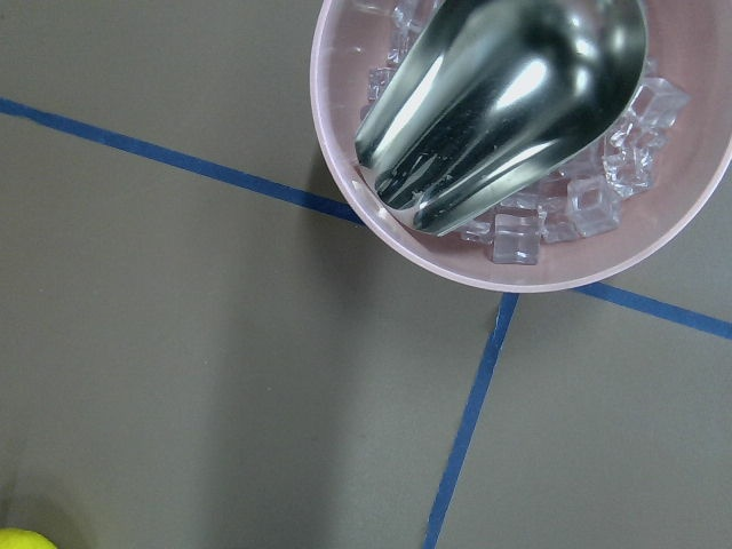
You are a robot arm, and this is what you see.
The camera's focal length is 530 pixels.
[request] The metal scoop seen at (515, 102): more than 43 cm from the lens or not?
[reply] No
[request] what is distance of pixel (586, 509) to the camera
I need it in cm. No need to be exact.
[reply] About 35 cm
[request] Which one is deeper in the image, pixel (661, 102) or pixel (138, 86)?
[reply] Pixel (138, 86)
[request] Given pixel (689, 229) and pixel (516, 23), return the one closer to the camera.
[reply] Pixel (516, 23)
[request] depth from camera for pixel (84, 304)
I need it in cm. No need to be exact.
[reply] About 36 cm
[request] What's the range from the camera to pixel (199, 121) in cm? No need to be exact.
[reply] About 35 cm
